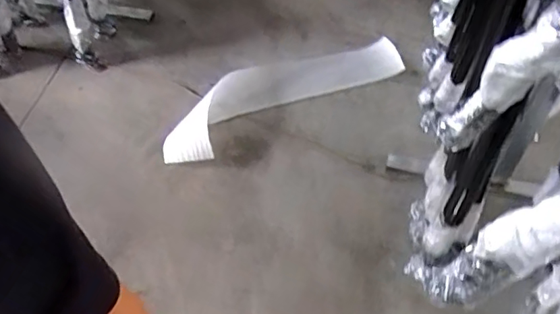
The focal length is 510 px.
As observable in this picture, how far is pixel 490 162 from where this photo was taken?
1.102 m

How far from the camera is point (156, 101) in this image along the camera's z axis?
1.714 m

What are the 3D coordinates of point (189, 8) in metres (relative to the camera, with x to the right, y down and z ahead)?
(-0.343, -0.562, 1.944)

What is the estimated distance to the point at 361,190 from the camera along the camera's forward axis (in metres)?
1.541

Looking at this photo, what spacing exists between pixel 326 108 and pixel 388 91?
0.694 ft

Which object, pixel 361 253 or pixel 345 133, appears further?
pixel 345 133

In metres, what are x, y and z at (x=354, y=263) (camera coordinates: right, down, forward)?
(0.204, 0.292, 1.406)

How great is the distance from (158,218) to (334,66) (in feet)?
2.619

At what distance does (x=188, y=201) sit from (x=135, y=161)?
0.719 ft

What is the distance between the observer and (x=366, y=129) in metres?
1.672

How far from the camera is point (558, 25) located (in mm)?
627

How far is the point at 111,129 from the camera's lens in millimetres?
1640

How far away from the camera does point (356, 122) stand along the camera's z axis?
5.541 feet

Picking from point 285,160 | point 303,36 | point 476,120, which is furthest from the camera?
point 303,36

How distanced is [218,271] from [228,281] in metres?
0.041

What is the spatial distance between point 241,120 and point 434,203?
0.668 meters

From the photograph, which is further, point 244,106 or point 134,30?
point 134,30

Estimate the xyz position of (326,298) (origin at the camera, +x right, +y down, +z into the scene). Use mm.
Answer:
(124, 373, 1357)

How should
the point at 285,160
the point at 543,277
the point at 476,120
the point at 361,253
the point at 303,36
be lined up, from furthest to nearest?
1. the point at 303,36
2. the point at 285,160
3. the point at 361,253
4. the point at 543,277
5. the point at 476,120

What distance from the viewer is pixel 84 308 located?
0.354m

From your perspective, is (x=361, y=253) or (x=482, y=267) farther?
(x=361, y=253)

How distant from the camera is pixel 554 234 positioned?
515 millimetres

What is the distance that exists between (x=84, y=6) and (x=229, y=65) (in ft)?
1.699
